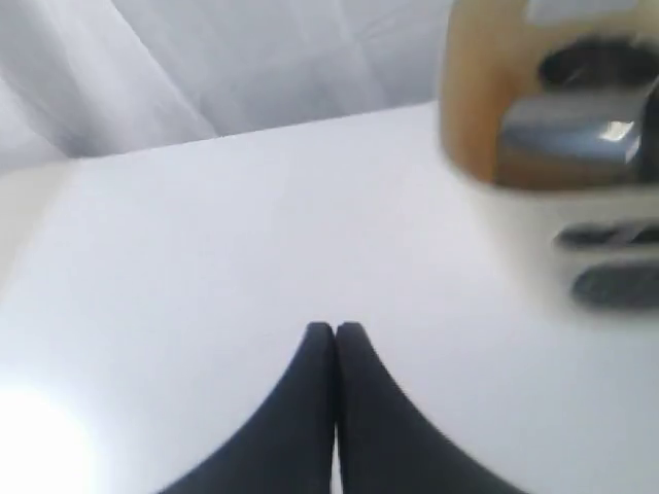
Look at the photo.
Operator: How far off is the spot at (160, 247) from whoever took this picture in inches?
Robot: 20.7 in
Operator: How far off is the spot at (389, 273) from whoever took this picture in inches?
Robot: 15.9 in
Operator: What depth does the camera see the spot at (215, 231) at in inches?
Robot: 20.2 in
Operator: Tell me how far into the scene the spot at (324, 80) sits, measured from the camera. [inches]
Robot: 24.7 in
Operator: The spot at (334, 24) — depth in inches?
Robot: 22.2 in
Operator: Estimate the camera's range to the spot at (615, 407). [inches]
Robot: 11.3 in
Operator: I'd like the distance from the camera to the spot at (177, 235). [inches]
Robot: 20.9 in
